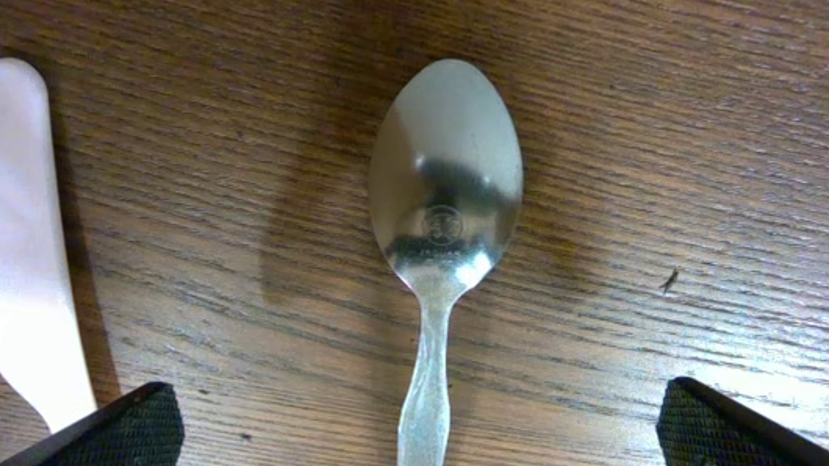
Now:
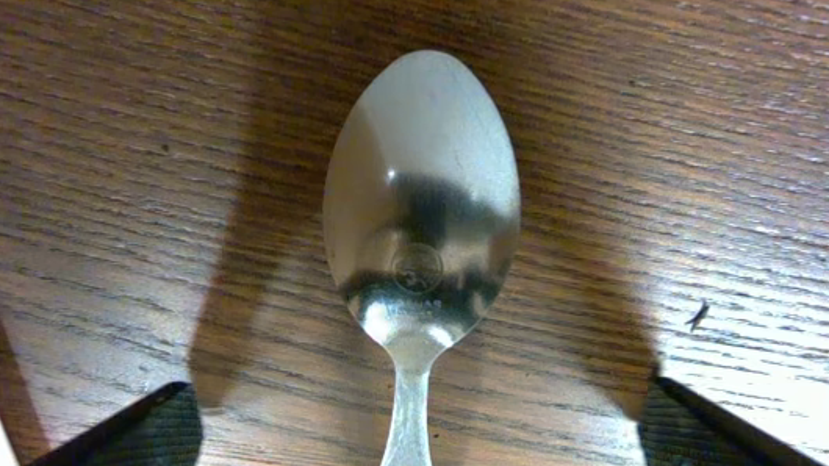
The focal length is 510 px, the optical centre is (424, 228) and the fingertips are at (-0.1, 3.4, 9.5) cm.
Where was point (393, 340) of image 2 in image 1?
[421, 284]
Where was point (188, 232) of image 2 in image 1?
[253, 203]
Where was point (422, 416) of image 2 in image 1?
[442, 354]
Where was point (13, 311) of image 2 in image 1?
[104, 271]
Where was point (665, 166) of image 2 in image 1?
[640, 154]
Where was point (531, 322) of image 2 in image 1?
[531, 284]
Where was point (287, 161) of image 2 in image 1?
[335, 146]
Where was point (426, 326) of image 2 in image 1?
[447, 273]
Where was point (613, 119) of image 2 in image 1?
[597, 115]
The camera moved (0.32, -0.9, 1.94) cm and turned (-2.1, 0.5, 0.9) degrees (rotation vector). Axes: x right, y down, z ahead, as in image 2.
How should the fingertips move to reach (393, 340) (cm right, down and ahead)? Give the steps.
Same point in image 1: (421, 284)
Lens distortion: small
Without the rotation = (421, 284) rotated by (2.1, -0.5, -0.9) degrees = (417, 265)
Disparity in y = 265 - 340 = -75 px
Pixels from centre = 265 - 228 = 37 px
Depth = (focal length × move down - pixels from centre × move ahead) / disparity = (510 × (-0.9) - 37 × 1.94) / (-75) = (-459 - 71.78) / (-75) = -530.78 / (-75) = 7.1 cm
Right of the camera = (x - centre x) × depth / focal length = (393 - 424) × 7.1 / 510 = -0.4 cm
Down from the camera = (y - centre y) × depth / focal length = (340 - 228) × 7.1 / 510 = 1.6 cm
From the fingertips = (right, down, depth) - fingertips = (-0.4, 1.6, 7.1) - (-0.1, 3.4, 9.5) = (-0.3, -1.8, -2.4) cm
Between the fingers? no
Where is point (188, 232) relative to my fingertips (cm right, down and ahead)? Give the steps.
Same point in image 1: (253, 203)
Lens distortion: small
Without the rotation = (253, 203) rotated by (2.1, -0.5, -0.9) degrees = (247, 187)
Disparity in x = 247 - 188 = 59 px
Pixels from centre = 247 - 424 = -177 px
Depth = (focal length × move right - pixels from centre × move ahead) / disparity = (510 × 0.32 - (-177) × 1.94) / 59 = (163.2 - (-343.38)) / 59 = 506.58 / 59 = 8.6 cm
Right of the camera = (x - centre x) × depth / focal length = (188 - 424) × 8.6 / 510 = -4.0 cm
Down from the camera = (y - centre y) × depth / focal length = (232 - 228) × 8.6 / 510 = 0.1 cm
From the fingertips = (right, down, depth) - fingertips = (-4.0, 0.1, 8.6) - (-0.1, 3.4, 9.5) = (-3.9, -3.3, -0.9) cm
Between the fingers? no
